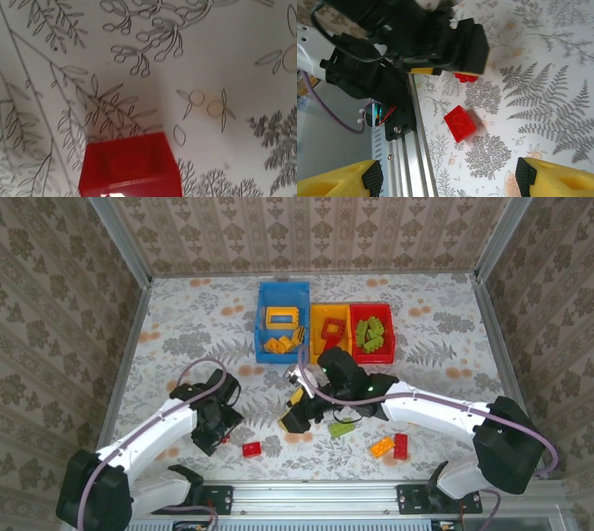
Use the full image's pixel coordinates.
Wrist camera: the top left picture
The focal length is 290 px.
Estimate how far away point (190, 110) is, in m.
0.113
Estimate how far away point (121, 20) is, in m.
0.098
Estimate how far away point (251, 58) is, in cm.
10.6
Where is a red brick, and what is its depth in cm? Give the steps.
Position in the image: (131, 184)
Endpoints: (80, 194), (180, 177)
Size in pixels = √((180 - 80)² + (194 - 177)²) = 101 px
True size ≈ 3.1 cm
Distance from the camera = focal length · true size / size in pixels = 290 · 3.1 / 101 = 8.9 cm
